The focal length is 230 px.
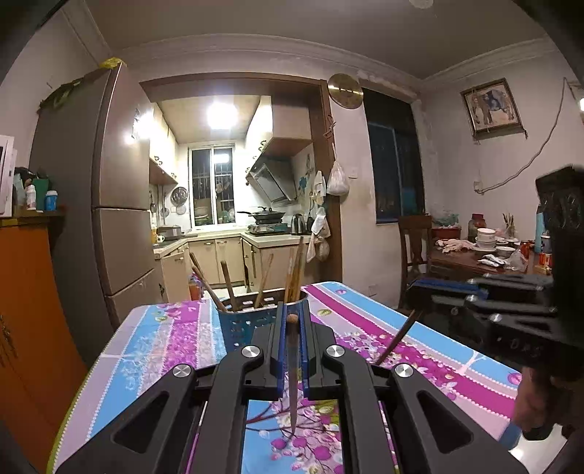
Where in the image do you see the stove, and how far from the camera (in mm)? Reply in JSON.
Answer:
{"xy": [268, 228], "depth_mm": 2356}

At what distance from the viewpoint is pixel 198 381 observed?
0.217ft

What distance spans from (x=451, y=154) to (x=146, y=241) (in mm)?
2784

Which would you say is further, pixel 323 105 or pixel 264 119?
pixel 264 119

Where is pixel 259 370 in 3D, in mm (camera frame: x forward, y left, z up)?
(74, 12, -45)

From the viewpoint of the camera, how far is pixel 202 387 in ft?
0.21

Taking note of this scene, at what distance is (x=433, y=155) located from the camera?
6.502ft

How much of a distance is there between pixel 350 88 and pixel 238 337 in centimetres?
204.5

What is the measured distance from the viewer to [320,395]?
0.218ft

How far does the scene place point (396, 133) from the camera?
74.63 inches

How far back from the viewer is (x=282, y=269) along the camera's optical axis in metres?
1.87

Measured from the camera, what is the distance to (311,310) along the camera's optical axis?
24.84 inches

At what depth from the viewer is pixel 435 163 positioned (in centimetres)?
199.2

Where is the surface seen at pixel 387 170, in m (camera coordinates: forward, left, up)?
(1.870, -0.896, 0.724)

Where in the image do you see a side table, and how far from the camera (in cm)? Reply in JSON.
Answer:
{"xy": [460, 261], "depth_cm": 91.7}

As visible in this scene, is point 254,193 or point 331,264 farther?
point 254,193

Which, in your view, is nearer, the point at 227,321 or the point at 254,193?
the point at 227,321

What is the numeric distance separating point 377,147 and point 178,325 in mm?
2024

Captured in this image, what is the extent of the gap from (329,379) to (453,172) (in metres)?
2.58

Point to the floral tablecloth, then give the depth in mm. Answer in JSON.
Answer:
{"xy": [175, 339], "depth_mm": 466}
